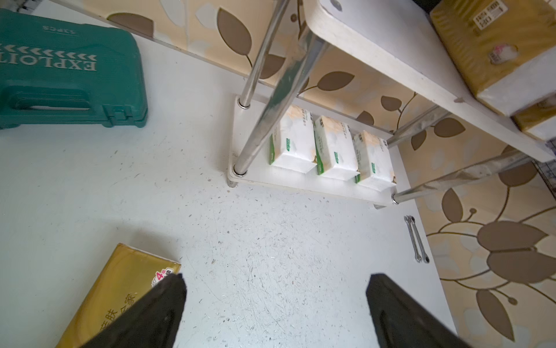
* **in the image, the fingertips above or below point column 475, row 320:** above
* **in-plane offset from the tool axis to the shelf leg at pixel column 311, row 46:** right by 3.0 cm, up by 10.4 cm
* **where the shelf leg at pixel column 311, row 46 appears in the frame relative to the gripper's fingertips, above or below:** above
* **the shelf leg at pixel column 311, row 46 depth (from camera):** 16.8 cm
